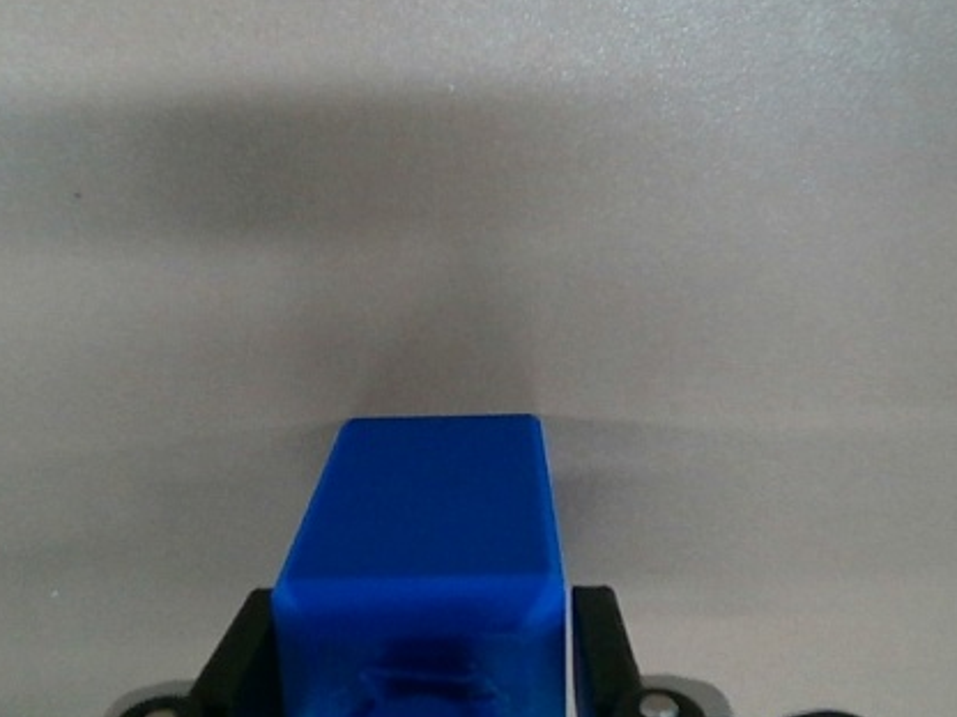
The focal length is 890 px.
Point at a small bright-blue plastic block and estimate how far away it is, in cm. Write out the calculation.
Location: (422, 591)
Endpoints: (279, 635), (564, 635)
Apparent size = 564 − 279 = 285 px
True size ≈ 4.2 cm
Depth = focal length × true size ÷ apparent size = 890 × 4.2 ÷ 285 = 13.1 cm
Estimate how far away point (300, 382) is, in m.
0.197
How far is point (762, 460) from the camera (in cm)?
20.2
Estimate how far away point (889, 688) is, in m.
0.217
